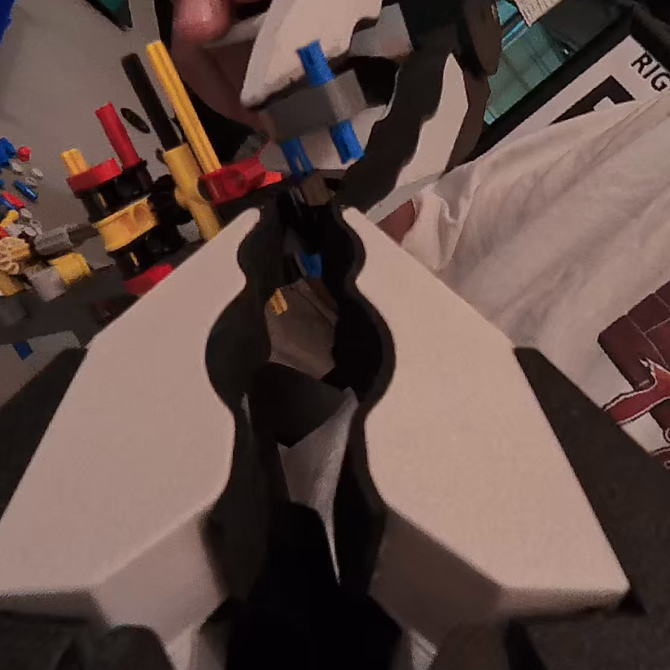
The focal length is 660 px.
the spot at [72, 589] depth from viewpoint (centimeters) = 6.5
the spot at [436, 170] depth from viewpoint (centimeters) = 19.4
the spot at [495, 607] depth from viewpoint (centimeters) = 6.7
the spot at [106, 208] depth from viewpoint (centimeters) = 16.1
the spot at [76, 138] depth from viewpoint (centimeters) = 51.1
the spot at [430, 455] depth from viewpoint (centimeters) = 8.1
